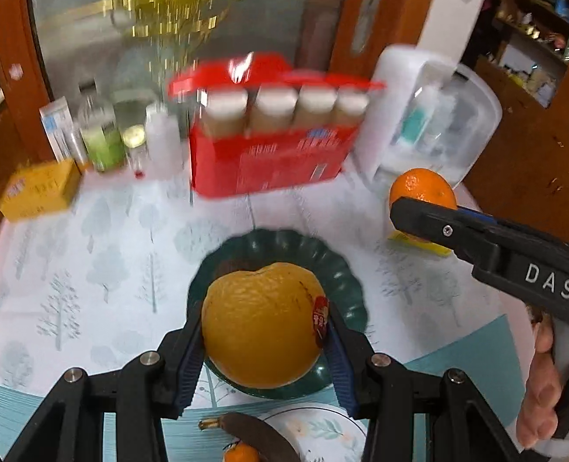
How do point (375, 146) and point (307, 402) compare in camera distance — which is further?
point (375, 146)

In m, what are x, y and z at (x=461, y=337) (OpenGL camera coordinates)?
(0.315, -0.180, -0.367)

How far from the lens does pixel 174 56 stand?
0.40 m

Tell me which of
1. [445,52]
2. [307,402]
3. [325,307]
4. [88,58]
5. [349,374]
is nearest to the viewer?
[349,374]

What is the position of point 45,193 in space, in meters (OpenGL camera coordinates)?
(-0.425, 0.073, -0.335)

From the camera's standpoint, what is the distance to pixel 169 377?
6.2cm

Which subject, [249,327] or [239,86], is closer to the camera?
[249,327]

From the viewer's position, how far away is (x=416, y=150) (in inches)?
17.92

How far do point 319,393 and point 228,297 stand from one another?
0.29 metres

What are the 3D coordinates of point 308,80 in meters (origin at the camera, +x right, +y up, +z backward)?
(0.037, 0.204, -0.324)

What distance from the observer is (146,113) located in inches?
15.16

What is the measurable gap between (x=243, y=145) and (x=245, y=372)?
313 mm

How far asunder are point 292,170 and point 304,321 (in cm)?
37.7

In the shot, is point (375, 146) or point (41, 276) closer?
point (41, 276)

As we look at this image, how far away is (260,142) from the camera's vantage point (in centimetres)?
35.3

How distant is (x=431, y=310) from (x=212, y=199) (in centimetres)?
41.9

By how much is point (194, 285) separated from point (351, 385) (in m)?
0.29

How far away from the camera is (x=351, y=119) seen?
0.39 metres

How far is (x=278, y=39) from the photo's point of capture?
44.1cm

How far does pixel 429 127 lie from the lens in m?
0.47

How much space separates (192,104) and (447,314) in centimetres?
50.6

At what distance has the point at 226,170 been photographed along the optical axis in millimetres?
383

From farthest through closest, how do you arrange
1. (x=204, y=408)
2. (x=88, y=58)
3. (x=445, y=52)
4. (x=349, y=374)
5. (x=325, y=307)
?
(x=445, y=52) > (x=88, y=58) > (x=204, y=408) > (x=325, y=307) > (x=349, y=374)
